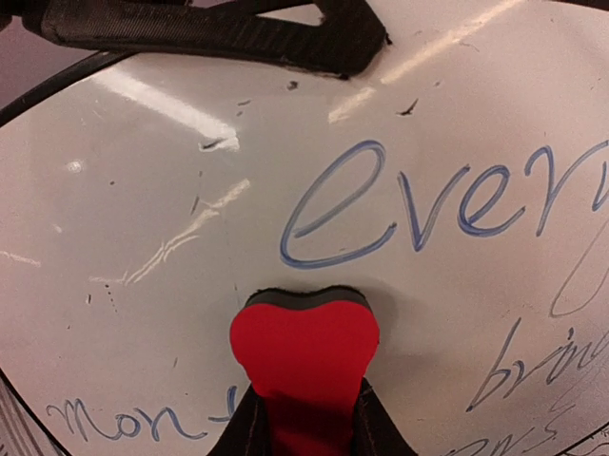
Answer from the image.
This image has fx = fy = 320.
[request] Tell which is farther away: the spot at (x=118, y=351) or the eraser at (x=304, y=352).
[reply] The farther one is the spot at (x=118, y=351).
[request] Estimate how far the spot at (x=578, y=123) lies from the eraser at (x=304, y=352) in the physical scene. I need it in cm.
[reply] That's roughly 11.7 cm.
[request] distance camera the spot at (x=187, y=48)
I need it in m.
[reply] Close to 0.064 m.
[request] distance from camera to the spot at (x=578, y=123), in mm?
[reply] It's 81 mm away.
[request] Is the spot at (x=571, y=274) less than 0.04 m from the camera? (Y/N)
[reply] N
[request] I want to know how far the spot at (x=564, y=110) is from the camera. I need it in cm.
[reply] Looks like 8.0 cm.
